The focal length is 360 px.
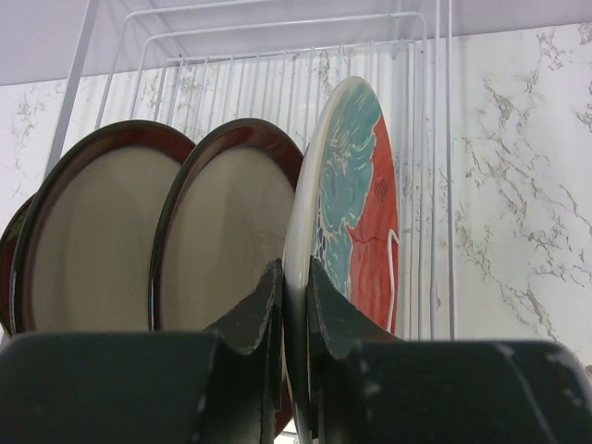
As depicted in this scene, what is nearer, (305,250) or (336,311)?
(336,311)

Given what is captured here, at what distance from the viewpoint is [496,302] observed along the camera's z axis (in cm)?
30.2

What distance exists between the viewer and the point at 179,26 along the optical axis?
1.219ft

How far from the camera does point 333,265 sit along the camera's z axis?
0.190 metres

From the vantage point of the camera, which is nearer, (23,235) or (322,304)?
(322,304)

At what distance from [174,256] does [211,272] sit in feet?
0.092

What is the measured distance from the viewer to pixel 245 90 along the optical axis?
1.325ft

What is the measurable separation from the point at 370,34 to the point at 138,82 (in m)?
0.276

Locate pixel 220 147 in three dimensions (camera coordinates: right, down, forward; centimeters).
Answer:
(-4.5, -4.3, 20.4)

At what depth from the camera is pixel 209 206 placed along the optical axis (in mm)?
197

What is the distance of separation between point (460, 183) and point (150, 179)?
26.3 cm

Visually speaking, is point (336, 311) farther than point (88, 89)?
No

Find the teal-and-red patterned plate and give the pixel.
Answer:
[356,194]

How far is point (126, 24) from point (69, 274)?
0.296 meters

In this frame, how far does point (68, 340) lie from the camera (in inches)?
1.34

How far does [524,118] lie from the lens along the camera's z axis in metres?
0.334

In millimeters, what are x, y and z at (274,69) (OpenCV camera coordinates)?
(-30, -171, 403)

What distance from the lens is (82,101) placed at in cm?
44.9
